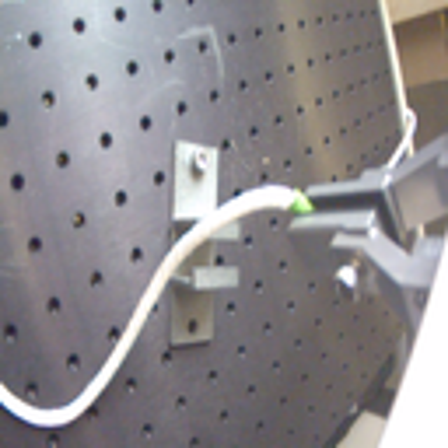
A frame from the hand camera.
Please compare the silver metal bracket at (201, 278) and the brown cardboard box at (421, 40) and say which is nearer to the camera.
silver metal bracket

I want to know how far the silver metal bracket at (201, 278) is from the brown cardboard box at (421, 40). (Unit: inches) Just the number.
36.7

